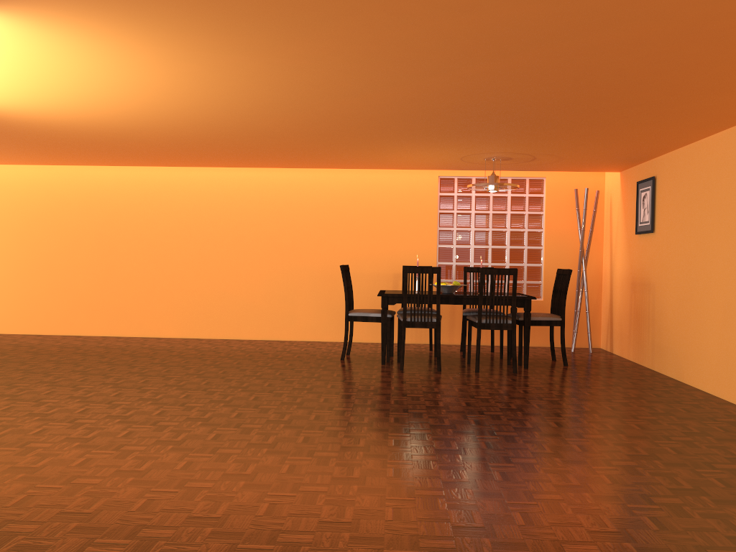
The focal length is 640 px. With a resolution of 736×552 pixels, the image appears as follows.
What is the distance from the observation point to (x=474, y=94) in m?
3.34

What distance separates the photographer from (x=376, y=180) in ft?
21.4

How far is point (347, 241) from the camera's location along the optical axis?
653 cm

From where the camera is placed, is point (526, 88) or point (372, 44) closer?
point (372, 44)

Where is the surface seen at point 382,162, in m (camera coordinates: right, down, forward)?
(0.13, -1.01, 5.64)

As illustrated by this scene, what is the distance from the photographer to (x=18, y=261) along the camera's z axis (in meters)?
6.68

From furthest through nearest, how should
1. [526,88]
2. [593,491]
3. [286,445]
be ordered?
[526,88] → [286,445] → [593,491]

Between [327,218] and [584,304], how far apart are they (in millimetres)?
2751

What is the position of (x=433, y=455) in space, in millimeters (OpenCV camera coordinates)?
(280, 772, 2745)

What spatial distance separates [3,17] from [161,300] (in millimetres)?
4492

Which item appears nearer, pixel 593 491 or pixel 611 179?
pixel 593 491

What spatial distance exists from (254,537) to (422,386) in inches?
97.7

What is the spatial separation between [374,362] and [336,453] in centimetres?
251

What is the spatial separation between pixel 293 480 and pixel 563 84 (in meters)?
2.23

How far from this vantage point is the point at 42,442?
111 inches

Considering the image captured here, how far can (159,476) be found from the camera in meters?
2.41

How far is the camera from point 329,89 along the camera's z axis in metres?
3.29

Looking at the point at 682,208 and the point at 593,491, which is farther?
the point at 682,208

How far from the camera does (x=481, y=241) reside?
6494 millimetres

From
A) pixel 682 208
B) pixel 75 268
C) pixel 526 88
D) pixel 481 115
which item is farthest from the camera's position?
pixel 75 268

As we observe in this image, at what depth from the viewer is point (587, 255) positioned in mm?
6180

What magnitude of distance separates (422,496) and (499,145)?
3151mm

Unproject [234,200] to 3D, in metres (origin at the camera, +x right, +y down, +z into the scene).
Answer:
(-1.38, -0.78, 6.57)
